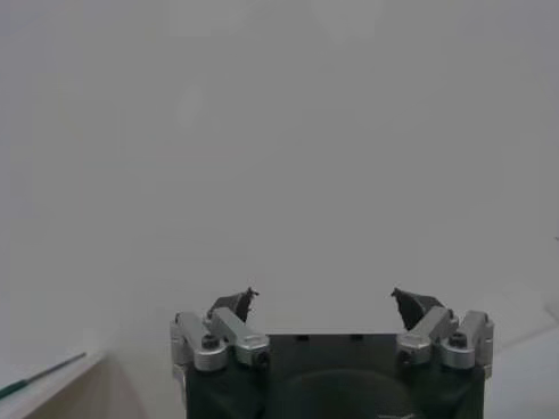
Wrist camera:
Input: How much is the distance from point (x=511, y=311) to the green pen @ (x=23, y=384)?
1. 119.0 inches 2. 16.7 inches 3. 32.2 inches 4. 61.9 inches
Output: 3.
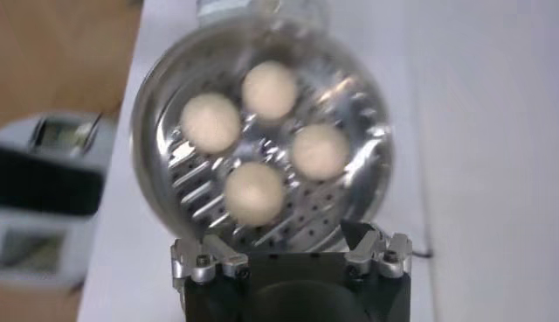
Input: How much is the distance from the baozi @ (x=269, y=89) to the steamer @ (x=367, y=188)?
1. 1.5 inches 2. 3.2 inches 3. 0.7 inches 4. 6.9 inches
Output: 4.
